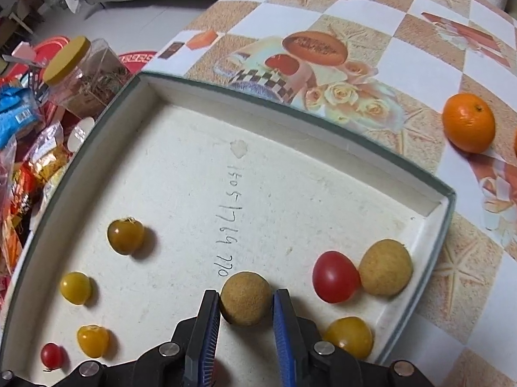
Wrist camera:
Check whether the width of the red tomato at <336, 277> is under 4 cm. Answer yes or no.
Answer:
Yes.
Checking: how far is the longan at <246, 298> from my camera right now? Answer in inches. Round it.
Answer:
5 in.
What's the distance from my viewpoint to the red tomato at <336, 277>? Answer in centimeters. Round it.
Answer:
11 cm.
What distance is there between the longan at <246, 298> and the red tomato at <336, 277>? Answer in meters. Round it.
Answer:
0.04 m.
